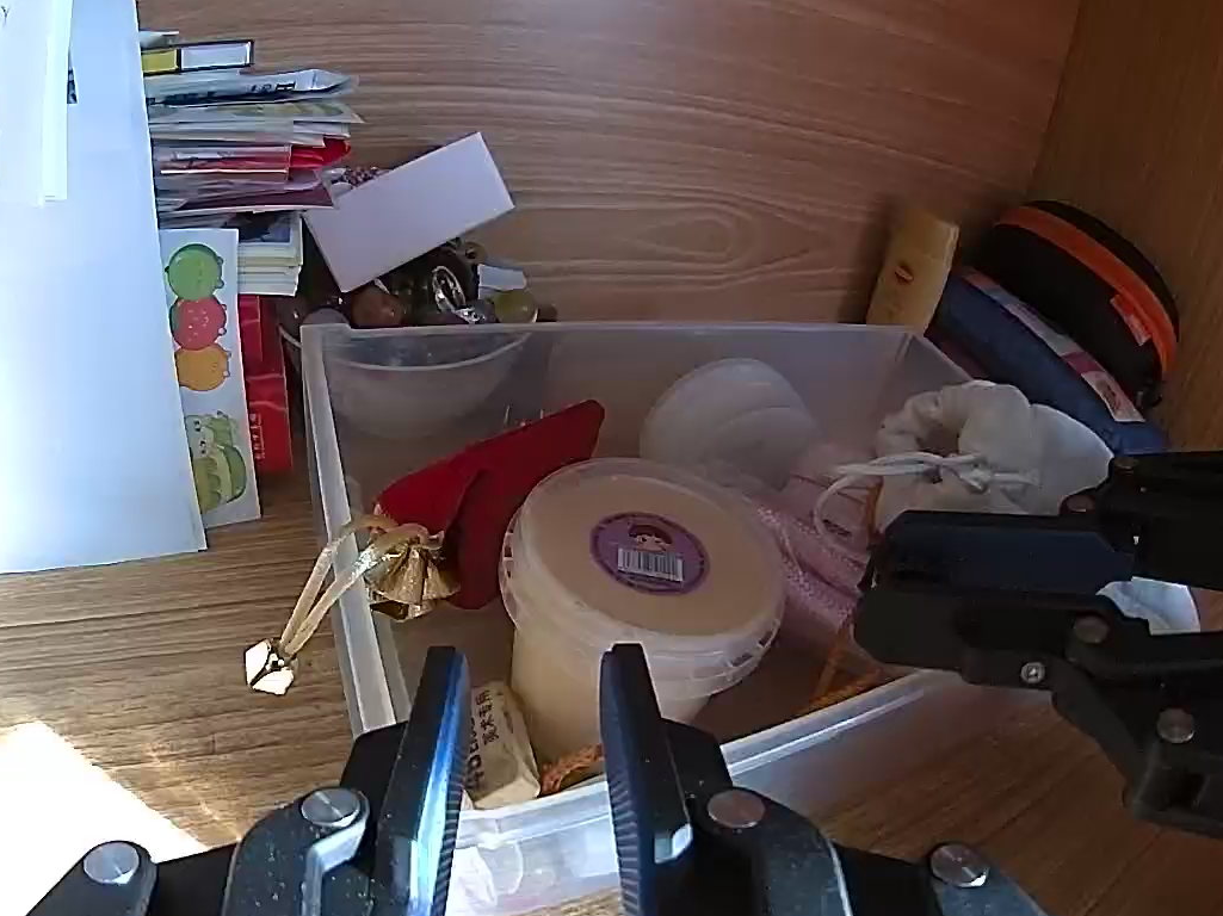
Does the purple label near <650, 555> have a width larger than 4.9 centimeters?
no
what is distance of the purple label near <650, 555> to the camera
Approximately 169 millimeters.
